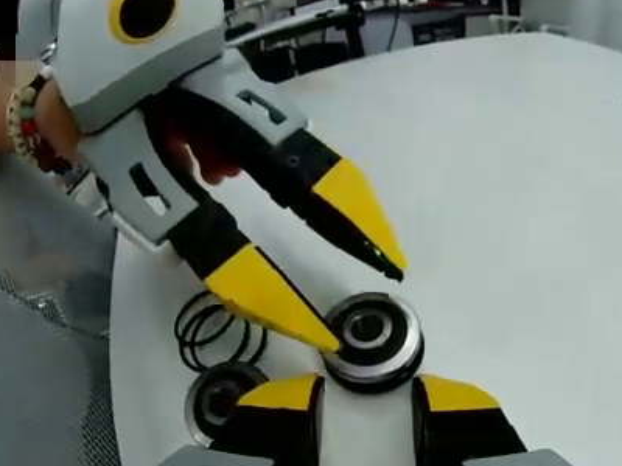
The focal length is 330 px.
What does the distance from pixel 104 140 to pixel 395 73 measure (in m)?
0.460

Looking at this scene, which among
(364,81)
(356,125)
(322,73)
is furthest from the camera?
(322,73)

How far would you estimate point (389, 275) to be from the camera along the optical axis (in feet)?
0.404

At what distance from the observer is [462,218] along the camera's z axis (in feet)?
0.612

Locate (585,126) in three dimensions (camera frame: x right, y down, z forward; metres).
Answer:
(0.274, -0.107, 0.234)

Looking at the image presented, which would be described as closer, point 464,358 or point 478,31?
point 464,358

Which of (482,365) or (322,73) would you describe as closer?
(482,365)

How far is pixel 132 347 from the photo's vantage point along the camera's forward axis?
0.568 feet

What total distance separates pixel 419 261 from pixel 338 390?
3.25 inches

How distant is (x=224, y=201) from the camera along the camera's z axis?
10.66 inches

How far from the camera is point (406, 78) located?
42.9 cm

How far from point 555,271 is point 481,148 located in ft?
0.461

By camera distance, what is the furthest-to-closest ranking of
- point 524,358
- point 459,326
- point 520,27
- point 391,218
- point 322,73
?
point 520,27, point 322,73, point 391,218, point 459,326, point 524,358

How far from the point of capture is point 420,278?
0.532ft

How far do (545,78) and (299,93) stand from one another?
0.376 meters

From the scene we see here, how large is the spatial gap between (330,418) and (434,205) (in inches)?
5.71

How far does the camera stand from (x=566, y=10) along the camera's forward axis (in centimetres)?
124.1

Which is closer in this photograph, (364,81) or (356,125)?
(356,125)

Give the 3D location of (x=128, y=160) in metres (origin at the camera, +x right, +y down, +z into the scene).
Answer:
(-0.073, -0.026, 0.113)

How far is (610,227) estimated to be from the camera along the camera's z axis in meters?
0.142

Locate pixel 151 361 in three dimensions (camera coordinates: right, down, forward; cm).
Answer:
(-9.3, 7.3, 16.3)

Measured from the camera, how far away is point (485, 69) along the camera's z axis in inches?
16.28

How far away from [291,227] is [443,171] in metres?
0.119
